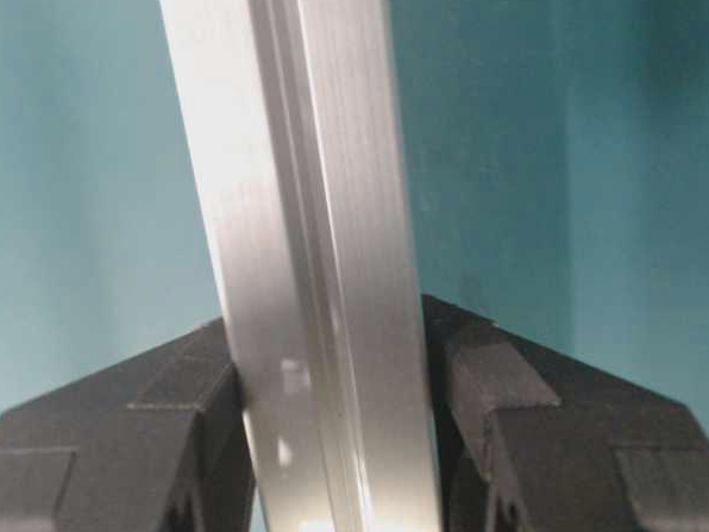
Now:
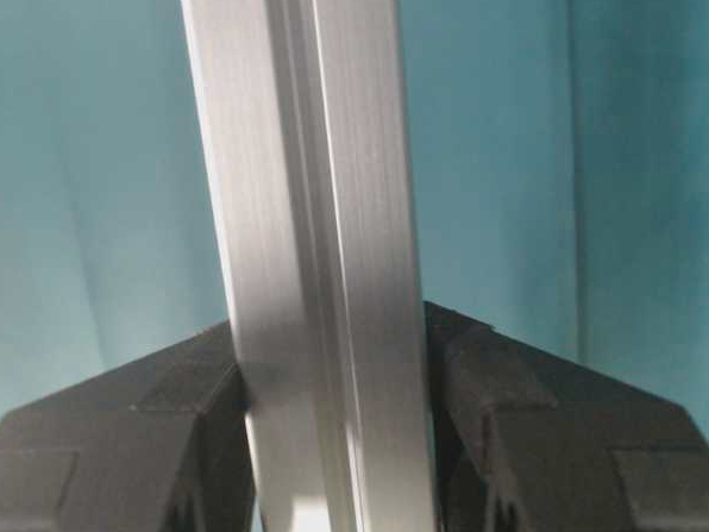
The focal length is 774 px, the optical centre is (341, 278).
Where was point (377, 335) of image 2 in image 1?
moved
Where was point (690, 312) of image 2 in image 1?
out of view
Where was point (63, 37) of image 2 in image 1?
out of view
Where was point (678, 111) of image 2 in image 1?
out of view
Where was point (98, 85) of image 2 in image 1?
out of view
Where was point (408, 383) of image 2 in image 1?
moved
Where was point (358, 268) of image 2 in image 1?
moved
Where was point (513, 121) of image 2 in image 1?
out of view
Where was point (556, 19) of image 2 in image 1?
out of view
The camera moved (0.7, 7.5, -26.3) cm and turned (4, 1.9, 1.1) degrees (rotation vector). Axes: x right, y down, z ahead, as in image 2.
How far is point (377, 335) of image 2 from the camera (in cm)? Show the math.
Same point in image 1: it moved, so can't triangulate
Depth: about 11.4 cm
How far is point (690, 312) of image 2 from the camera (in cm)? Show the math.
Same point in image 1: out of view, so can't triangulate
Depth: about 52.2 cm
